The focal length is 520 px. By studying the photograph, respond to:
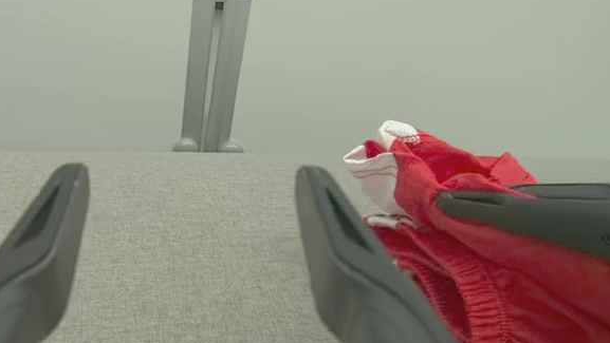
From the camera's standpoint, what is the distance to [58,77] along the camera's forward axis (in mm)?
674

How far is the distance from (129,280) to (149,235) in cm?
4.8

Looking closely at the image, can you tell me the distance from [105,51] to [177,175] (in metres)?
0.352

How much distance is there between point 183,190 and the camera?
1.318ft

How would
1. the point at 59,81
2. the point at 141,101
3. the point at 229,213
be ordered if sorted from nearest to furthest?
the point at 229,213 → the point at 59,81 → the point at 141,101

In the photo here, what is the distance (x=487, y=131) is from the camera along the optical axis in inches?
37.99

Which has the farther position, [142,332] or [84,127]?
[84,127]

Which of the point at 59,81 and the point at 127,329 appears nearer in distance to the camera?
the point at 127,329

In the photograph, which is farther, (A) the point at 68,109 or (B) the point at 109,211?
(A) the point at 68,109

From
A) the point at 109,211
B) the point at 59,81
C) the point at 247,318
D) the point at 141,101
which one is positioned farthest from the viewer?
the point at 141,101

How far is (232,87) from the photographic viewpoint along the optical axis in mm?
765

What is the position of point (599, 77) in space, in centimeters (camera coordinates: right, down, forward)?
(48.0, -15.9, 98.4)

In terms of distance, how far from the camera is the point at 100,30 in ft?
2.180

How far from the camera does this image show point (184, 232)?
0.348 meters

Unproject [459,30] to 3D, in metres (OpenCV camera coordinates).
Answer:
(0.226, -0.215, 0.845)

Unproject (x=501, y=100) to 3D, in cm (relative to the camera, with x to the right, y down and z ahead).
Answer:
(31.4, -11.8, 94.1)

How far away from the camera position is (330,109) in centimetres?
84.0

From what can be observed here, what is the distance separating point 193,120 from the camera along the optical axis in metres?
0.777

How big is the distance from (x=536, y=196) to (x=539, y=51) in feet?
2.437

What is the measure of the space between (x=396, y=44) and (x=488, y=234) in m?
0.605

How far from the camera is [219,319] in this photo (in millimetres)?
285

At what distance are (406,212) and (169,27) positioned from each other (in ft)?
1.707

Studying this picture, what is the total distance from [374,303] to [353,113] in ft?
2.573
